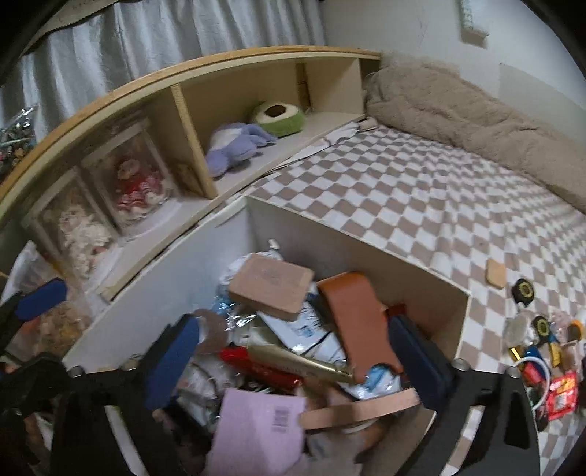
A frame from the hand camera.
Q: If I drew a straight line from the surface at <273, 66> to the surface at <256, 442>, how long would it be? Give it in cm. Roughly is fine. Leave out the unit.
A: 96
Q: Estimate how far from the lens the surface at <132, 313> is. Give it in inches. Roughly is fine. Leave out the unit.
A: 7
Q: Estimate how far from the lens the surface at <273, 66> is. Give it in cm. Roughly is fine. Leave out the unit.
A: 62
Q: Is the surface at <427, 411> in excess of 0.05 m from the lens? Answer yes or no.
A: yes
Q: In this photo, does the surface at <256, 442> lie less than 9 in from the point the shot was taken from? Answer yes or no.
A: yes
